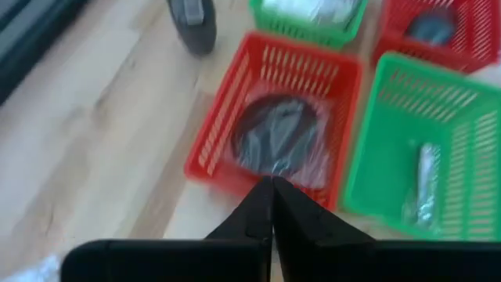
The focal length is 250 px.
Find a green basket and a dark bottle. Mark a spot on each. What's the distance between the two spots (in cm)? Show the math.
Green basket: at (430, 106), depth ≈ 25.8 cm
Dark bottle: at (196, 19), depth ≈ 24.9 cm
Difference across the image ≈ 25.4 cm
Depth difference = 25.8 - 24.9 = 0.9 cm
Straight-line distance = sqrt(difference across the image^2 + depth difference^2) = sqrt(25.4^2 + 0.9^2) = 25.4 cm
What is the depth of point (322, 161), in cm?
21.9
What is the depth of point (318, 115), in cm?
25.1
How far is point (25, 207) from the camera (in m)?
0.235
